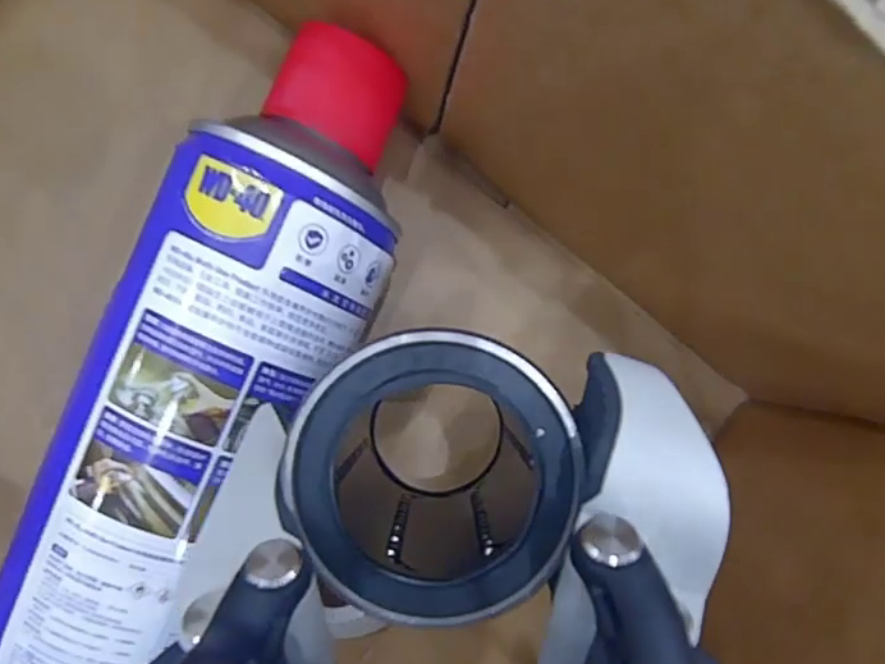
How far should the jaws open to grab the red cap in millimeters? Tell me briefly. Probably around 32 millimeters.
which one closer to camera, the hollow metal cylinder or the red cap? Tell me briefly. The closer one is the hollow metal cylinder.
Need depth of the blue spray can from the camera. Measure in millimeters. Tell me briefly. Its depth is about 144 millimeters.
